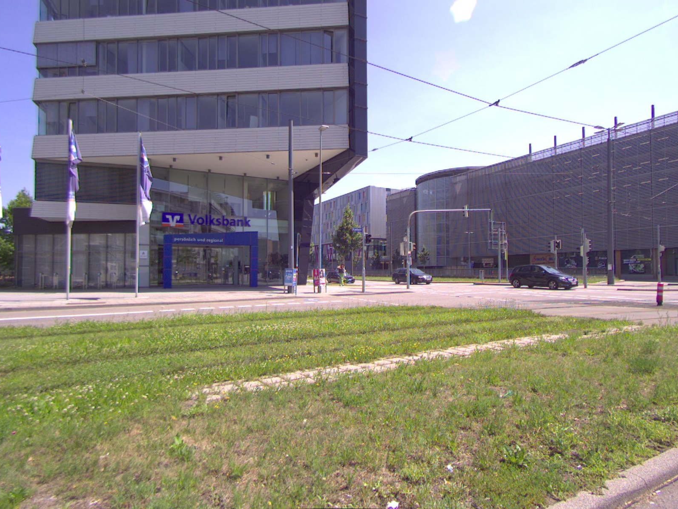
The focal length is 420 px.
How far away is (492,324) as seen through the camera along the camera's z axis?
9.54m

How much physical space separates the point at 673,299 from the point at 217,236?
1008 inches

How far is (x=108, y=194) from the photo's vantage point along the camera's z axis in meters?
28.9

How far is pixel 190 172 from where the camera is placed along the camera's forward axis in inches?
1234

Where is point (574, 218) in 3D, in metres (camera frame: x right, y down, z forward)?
(41.43, -6.12, 73.01)

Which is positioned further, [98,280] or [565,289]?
[98,280]

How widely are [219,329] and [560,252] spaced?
79252mm

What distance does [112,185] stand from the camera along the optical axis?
29.1 metres

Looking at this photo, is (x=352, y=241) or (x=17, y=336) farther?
(x=352, y=241)

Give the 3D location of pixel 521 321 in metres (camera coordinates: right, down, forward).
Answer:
(4.39, 1.54, 9.96)

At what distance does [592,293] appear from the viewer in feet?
67.5

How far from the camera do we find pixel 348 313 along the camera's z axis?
476 inches

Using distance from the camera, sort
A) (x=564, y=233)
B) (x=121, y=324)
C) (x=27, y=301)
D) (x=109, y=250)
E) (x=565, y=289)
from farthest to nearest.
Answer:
(x=564, y=233)
(x=109, y=250)
(x=565, y=289)
(x=27, y=301)
(x=121, y=324)

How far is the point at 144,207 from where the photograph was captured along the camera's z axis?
17.6 m

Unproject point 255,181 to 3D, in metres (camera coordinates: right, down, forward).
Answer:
(-6.85, -5.75, 34.19)

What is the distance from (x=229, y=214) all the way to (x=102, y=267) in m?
9.48

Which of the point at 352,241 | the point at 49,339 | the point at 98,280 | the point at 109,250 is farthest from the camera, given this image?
the point at 352,241

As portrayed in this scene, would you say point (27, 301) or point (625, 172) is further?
point (625, 172)

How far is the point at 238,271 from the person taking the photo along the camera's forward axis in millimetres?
31496

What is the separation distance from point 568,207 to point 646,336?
7574 cm

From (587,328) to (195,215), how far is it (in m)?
27.4

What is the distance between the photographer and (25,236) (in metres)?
30.7

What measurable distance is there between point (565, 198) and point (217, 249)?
64.3 metres
